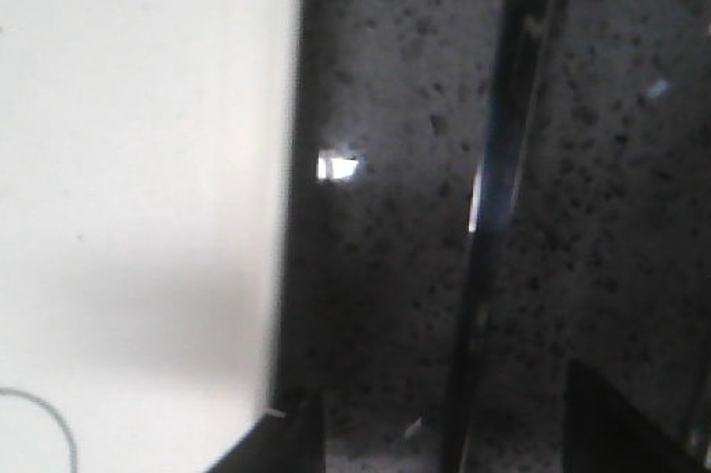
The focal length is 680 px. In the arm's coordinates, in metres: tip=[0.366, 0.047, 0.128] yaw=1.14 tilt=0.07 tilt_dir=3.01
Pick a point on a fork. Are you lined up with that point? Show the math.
Fork: pixel (482, 280)
Going straight down, the gripper lands at: (453, 392)
Offset right in the picture ≈ 0.006 m
Offset up in the picture ≈ 0.024 m
Picture right, in the arm's axes = (cos(yaw), sin(yaw)) = (cos(1.14), sin(1.14)) = (0.418, 0.909)
Picture up, in the arm's axes = (-sin(yaw), cos(yaw)) = (-0.909, 0.418)
Move = offset right × picture right + offset up × picture up = 0.006 × (0.418, 0.909) + 0.024 × (-0.909, 0.418) = (-0.019, 0.015) m
Goal = tip + move = (0.366, 0.047) + (-0.019, 0.015) = (0.347, 0.062) m
Length of the move = √((-0.019)² + 0.015²) = 0.024 m
Lined up (within 0.02 m)? 0.024 ≥ 0.02, so no
